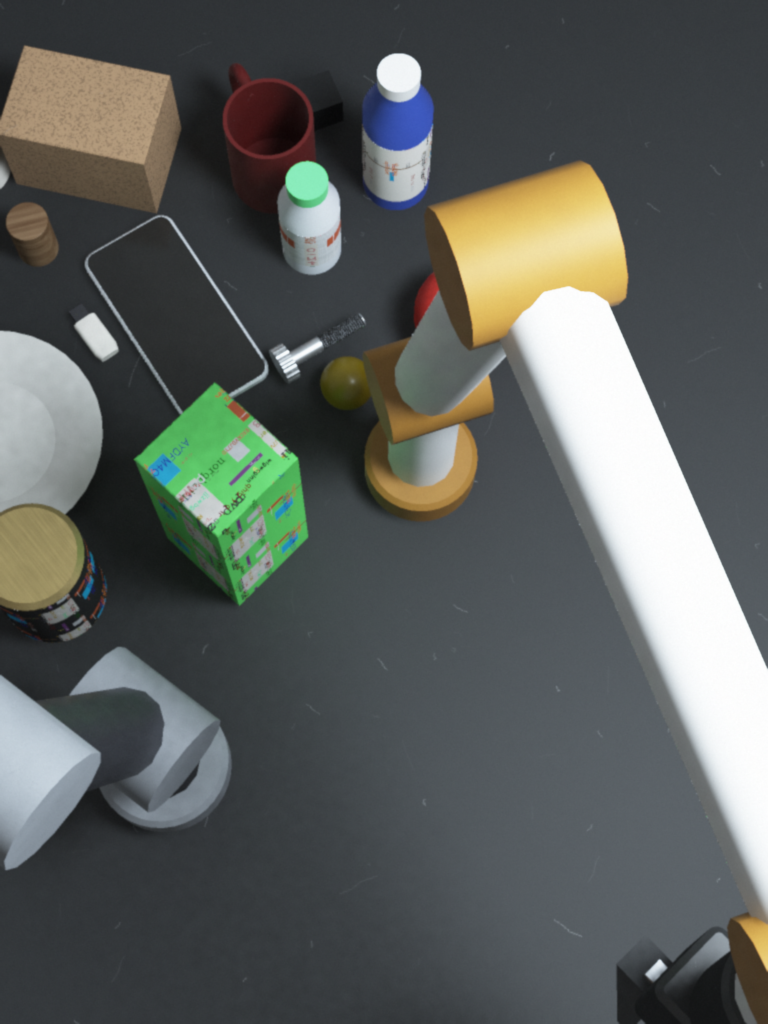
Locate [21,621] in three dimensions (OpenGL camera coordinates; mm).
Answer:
(-247, -75, -1179)

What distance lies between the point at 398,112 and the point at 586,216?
0.547 metres

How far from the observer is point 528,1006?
1.174 m

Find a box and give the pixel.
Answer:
[226, 493]

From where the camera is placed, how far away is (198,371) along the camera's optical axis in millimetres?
1293

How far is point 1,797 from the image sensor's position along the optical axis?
79.9 centimetres

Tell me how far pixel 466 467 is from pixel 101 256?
32.8 centimetres

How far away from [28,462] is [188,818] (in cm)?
29.5

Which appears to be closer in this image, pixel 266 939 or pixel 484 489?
pixel 266 939

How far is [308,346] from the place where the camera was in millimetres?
1287

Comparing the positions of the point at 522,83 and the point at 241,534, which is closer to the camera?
the point at 241,534

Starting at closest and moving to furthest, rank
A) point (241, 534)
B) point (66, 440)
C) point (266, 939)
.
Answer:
point (241, 534) < point (266, 939) < point (66, 440)

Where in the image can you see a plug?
[93,333]

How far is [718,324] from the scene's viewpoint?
4.317 feet

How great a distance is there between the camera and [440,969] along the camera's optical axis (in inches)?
46.47

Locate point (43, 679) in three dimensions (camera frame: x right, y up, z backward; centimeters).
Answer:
(-24.3, -12.0, -123.5)

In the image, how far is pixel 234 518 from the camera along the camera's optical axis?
3.528ft

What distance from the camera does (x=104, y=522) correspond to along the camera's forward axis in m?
1.268

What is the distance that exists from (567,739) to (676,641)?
1.743ft
